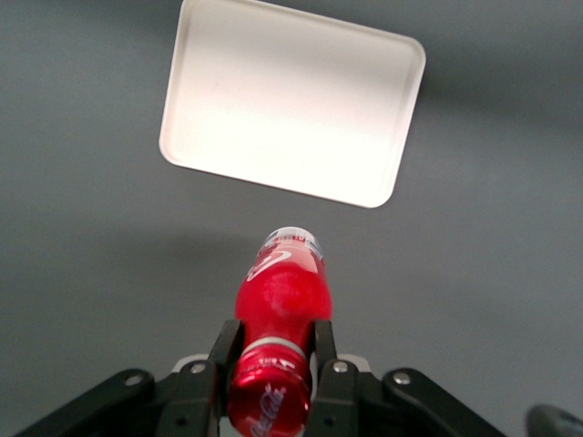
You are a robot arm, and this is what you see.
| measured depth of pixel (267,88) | 53.9 centimeters |
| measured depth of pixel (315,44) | 52.9 centimeters |
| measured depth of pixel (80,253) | 57.9 centimeters |
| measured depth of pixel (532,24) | 52.6 centimeters |
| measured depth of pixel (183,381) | 10.3 centimeters |
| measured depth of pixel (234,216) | 57.1 centimeters |
